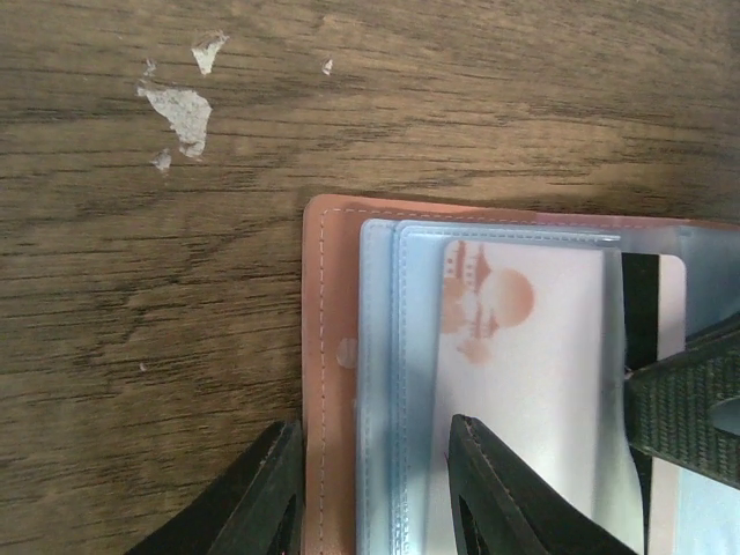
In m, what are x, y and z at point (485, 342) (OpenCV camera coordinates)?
(0.024, 0.013, 0.099)

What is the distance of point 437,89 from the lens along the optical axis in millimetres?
108

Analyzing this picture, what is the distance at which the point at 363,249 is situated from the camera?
0.10 metres

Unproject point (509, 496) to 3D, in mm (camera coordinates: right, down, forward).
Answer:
(18, 29, 61)

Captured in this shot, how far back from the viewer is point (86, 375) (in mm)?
85

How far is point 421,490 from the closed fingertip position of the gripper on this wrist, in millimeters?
15

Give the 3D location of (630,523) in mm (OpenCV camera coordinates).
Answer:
(63, 59, 110)

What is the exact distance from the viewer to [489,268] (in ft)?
0.32

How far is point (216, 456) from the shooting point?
0.305ft

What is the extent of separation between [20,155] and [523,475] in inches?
3.99

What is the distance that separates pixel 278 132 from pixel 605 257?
7.9cm

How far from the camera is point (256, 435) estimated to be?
96mm

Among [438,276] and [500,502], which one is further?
[438,276]

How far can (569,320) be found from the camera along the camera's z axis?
10.3 centimetres

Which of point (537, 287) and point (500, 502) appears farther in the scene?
point (537, 287)

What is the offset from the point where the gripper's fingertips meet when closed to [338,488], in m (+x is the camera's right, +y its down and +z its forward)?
(-0.008, 0.010, 0.002)

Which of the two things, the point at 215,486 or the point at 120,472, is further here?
the point at 120,472

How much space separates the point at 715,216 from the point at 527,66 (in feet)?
0.26

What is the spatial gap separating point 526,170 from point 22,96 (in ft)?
0.36

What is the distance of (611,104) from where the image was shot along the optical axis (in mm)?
126

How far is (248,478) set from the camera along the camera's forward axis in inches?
2.64

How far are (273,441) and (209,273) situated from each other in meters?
0.04

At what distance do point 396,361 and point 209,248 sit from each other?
45 millimetres

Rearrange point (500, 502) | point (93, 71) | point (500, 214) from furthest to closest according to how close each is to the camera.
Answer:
point (500, 214) > point (93, 71) > point (500, 502)

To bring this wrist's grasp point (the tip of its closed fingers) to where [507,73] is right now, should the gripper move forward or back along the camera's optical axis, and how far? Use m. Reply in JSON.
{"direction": "forward", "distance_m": 0.019}

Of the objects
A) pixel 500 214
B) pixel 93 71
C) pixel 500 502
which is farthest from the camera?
pixel 500 214

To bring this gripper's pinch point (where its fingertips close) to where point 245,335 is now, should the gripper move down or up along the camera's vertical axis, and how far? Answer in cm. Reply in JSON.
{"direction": "up", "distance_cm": 2.3}
